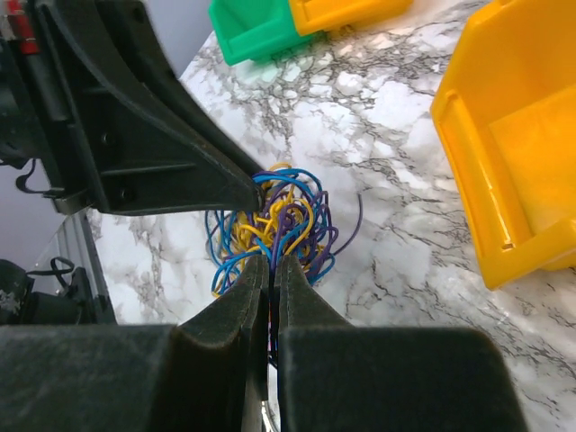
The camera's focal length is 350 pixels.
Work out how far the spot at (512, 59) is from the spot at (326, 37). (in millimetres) 249
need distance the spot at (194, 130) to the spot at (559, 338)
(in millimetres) 204
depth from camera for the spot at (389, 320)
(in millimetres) 222
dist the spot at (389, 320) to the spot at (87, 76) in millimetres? 211
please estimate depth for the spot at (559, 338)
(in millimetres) 168
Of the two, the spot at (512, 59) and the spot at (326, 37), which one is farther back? spot at (326, 37)
